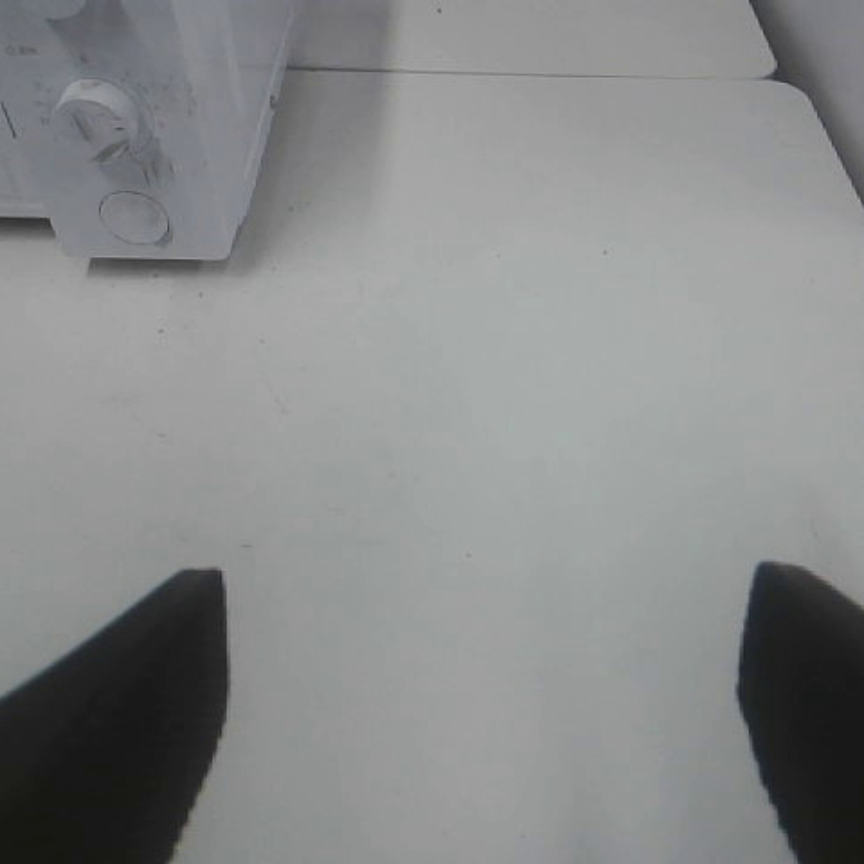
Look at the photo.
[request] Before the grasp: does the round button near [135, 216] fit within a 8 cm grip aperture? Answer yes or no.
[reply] Yes
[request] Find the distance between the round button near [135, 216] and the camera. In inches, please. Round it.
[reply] 19
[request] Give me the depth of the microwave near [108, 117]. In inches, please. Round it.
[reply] 17
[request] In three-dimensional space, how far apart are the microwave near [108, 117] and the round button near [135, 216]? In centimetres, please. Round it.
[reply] 7
